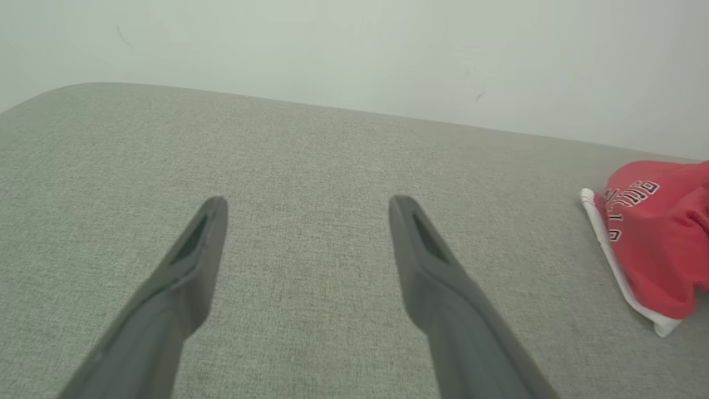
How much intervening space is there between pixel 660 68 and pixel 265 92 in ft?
2.12

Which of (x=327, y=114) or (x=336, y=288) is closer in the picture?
(x=336, y=288)

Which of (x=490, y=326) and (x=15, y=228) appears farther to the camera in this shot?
(x=15, y=228)

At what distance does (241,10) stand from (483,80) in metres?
0.40

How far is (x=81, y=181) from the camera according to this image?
27.8 centimetres

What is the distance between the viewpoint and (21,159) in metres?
0.29

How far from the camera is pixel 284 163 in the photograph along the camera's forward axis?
34.2cm

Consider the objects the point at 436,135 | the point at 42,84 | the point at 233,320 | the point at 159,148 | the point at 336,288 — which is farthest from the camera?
the point at 42,84

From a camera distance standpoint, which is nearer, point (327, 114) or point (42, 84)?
point (327, 114)

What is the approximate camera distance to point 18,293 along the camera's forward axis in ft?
0.65

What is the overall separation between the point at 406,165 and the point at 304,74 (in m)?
0.35

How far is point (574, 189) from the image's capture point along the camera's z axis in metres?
0.40

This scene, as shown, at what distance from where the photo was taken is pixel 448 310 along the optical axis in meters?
0.08

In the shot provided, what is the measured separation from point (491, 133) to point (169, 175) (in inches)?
14.68

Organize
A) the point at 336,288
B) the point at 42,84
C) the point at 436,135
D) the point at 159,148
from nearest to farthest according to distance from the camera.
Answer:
the point at 336,288 < the point at 159,148 < the point at 436,135 < the point at 42,84

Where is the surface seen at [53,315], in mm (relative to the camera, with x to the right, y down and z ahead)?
(-159, 62, 192)

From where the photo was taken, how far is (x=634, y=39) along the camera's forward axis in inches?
26.29

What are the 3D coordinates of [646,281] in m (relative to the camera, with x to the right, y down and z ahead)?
(0.186, 0.052, 0.275)

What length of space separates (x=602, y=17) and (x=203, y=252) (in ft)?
2.47

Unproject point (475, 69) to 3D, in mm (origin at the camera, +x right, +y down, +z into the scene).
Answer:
(193, -211, 672)

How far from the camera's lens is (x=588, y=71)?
0.69m

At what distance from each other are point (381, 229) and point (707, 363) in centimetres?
20.9

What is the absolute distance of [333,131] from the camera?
41.8 centimetres
